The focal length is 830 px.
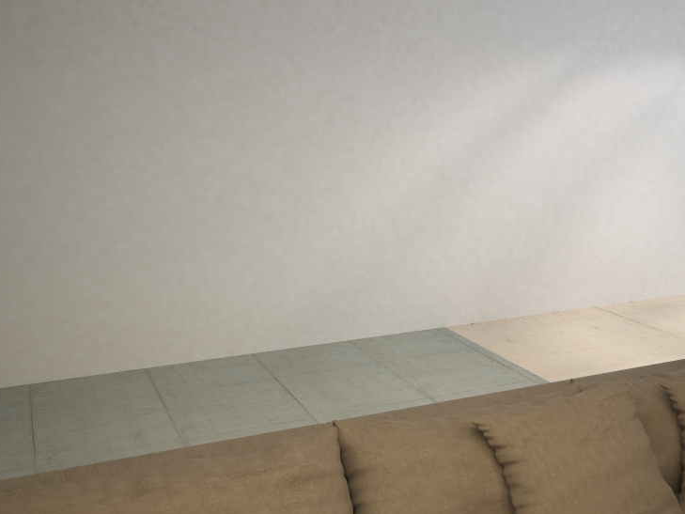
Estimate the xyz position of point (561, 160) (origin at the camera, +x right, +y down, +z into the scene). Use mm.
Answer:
(1423, -628, 5320)

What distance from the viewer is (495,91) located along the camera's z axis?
199 inches

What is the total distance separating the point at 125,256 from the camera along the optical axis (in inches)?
174

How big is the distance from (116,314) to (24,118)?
1.10m

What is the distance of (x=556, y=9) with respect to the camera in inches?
202

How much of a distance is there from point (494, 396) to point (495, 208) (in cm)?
306

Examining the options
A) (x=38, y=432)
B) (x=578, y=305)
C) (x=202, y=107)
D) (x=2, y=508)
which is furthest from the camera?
(x=578, y=305)

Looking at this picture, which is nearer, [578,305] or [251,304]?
[251,304]

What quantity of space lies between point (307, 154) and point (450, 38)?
3.70 ft

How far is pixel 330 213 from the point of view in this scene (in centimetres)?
480

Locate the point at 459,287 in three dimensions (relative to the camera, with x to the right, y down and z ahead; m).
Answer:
(0.74, 0.19, 5.20)

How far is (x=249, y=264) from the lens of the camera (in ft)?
15.3

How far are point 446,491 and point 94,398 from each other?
2.64m

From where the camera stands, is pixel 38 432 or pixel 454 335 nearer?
pixel 38 432

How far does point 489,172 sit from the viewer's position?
5.14 m

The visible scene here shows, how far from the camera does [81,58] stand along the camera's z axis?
4.17 metres

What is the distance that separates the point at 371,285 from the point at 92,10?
216cm

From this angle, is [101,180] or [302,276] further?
[302,276]

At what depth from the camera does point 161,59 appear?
14.1 ft

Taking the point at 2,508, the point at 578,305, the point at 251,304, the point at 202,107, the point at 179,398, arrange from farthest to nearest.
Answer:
the point at 578,305 > the point at 251,304 > the point at 202,107 > the point at 179,398 > the point at 2,508

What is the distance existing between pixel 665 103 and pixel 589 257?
3.89 feet

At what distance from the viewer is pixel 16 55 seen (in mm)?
4065

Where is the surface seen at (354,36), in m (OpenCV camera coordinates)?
(0.07, -1.26, 4.67)
